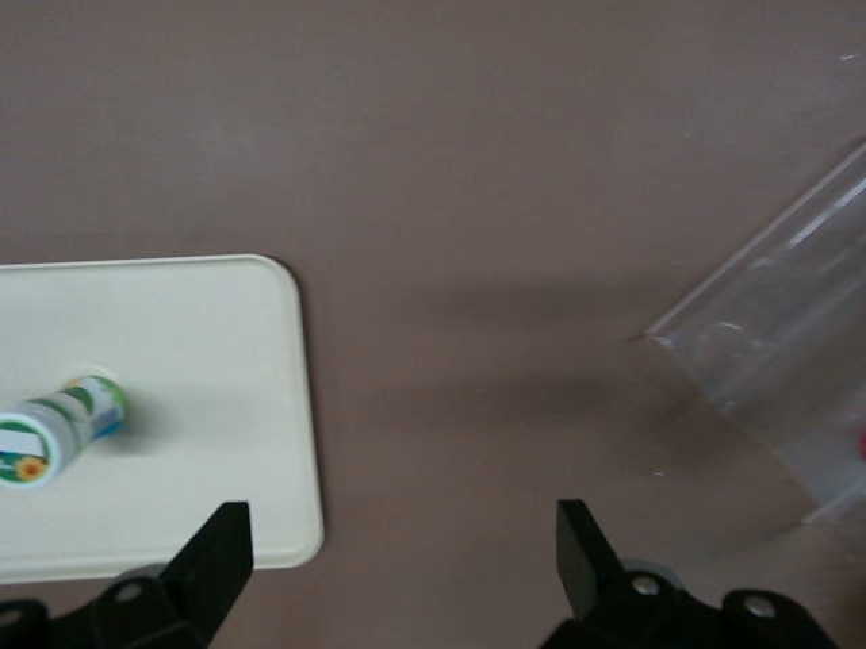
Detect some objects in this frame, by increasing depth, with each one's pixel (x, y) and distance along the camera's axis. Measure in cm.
- white plastic bottle: [39, 437], 33.9 cm
- white tray: [207, 354], 41.3 cm
- clear plastic container: [776, 337], 42.5 cm

